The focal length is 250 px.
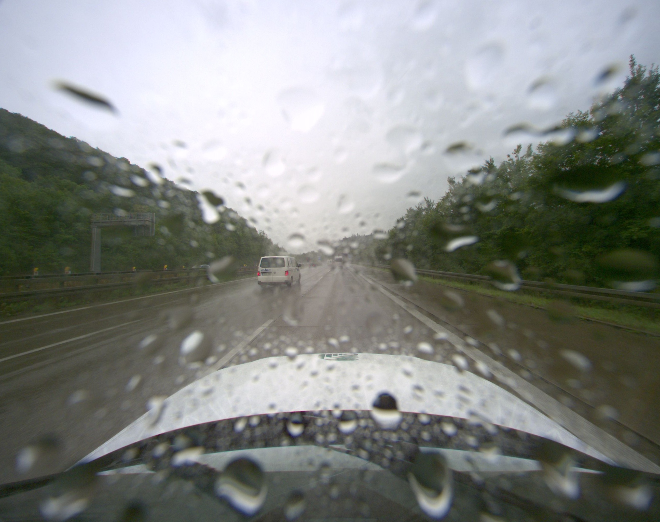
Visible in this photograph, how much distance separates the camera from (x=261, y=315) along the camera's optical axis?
1271cm

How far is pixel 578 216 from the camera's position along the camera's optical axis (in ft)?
35.2

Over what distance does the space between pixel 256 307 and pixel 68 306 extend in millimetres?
6835

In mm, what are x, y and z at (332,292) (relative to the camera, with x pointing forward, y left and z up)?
(11612, 93, -1515)

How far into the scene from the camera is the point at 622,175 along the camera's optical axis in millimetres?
9015

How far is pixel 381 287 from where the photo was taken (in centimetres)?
1335

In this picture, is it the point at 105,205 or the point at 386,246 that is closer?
the point at 386,246

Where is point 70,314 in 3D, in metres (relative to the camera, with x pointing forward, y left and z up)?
(9.56, 10.21, -2.10)

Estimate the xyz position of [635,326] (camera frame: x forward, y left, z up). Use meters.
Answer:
(4.96, -6.03, -1.33)

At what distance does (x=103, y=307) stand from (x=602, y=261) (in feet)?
70.0

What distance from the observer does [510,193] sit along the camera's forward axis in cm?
1533

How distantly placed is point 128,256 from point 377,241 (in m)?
54.0

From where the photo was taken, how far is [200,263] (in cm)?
5976

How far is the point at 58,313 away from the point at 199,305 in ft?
18.3

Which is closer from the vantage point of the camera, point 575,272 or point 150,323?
point 150,323

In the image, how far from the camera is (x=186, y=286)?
16374 mm

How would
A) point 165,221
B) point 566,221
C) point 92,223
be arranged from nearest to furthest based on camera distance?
point 566,221
point 92,223
point 165,221

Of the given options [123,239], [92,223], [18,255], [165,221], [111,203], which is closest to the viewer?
[18,255]

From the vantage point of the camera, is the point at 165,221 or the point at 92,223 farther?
the point at 165,221

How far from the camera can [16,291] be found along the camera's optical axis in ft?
26.6

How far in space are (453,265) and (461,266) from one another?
2.89m

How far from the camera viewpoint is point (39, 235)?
31.4 m

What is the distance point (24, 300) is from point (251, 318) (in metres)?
7.73
